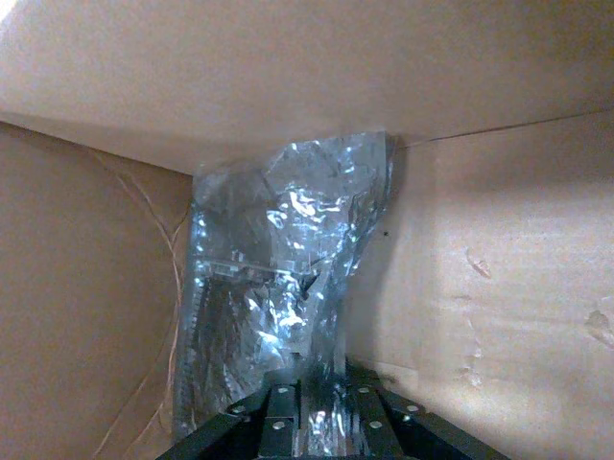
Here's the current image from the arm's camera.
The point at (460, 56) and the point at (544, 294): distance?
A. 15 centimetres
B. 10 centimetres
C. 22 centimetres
B.
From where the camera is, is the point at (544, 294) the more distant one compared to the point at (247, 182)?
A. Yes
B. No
B.
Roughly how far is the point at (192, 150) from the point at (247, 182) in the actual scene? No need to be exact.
4 centimetres
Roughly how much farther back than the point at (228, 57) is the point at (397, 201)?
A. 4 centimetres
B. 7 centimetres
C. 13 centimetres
B.
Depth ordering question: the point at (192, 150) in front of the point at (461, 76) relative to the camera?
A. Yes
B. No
B.
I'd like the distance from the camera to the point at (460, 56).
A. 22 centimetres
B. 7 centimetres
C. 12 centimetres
C.
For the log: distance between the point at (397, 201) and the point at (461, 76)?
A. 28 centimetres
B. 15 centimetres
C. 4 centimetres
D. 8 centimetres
D.
